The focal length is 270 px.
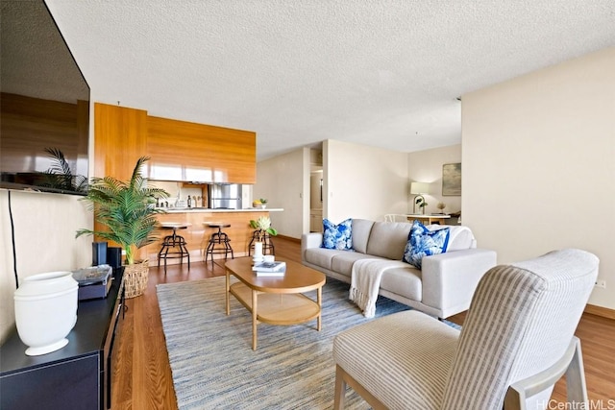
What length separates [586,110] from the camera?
2662 millimetres

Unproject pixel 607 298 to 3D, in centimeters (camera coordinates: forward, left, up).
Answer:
(256, -287, -89)

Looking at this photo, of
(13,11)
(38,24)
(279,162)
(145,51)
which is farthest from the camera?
(279,162)

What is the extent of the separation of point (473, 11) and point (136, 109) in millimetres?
4433

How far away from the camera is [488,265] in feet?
8.17

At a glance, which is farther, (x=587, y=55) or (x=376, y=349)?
(x=587, y=55)

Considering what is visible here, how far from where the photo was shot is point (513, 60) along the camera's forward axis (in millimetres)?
2721

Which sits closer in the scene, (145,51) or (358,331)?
(358,331)

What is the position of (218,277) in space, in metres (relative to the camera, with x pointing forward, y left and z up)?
(3.73, 1.24, -1.02)

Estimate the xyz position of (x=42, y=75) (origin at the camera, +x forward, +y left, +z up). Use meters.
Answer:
(1.35, 1.33, 0.65)

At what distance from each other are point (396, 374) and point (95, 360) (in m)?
1.12

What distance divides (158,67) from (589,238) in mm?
4746

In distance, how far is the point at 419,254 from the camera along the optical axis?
8.18 ft

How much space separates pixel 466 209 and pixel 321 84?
2.52 meters

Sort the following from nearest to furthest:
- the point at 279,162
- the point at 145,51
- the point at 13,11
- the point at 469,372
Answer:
the point at 469,372 → the point at 13,11 → the point at 145,51 → the point at 279,162

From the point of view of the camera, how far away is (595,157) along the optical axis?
8.58 ft

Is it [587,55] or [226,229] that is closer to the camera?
[587,55]

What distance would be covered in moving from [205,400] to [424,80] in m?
3.62

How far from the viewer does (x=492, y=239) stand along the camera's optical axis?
11.0 ft

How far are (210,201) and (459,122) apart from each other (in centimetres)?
580

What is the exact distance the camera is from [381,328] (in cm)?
126

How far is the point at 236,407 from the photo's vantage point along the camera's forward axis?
1.37 metres

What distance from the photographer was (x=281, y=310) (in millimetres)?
2086
